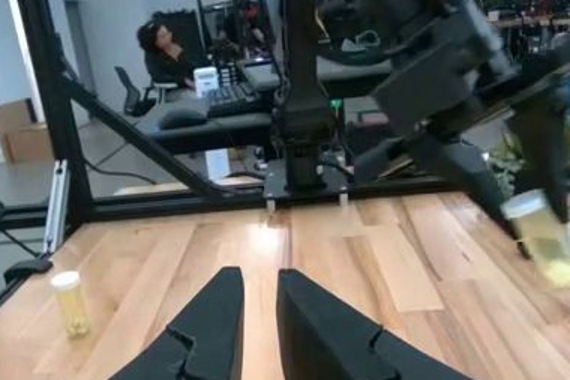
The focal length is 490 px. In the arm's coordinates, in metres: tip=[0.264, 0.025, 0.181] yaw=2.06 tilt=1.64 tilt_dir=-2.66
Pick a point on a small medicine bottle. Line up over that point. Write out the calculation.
Small medicine bottle: pixel (66, 283)
Where the gripper would land: below the image
Offset right in the image ≈ -0.173 m
Offset up in the image ≈ 0.322 m
Image right, in the arm's axes = (cos(yaw), sin(yaw)) = (cos(2.06), sin(2.06)) = (-0.470, 0.883)
Image up, in the arm's axes = (-sin(yaw), cos(yaw)) = (-0.883, -0.470)
Move = offset right · image right + offset up · image up = -0.173 · (-0.470, 0.883) + 0.322 · (-0.883, -0.470) = (-0.203, -0.304) m
New position = tip + move = (0.264, 0.025) + (-0.203, -0.304) = (0.061, -0.279) m
Distance to move = √((-0.203)² + (-0.304)²) = 0.366 m
Lined up before moving (within 0.02 m)? 0.366 ≥ 0.02, so no
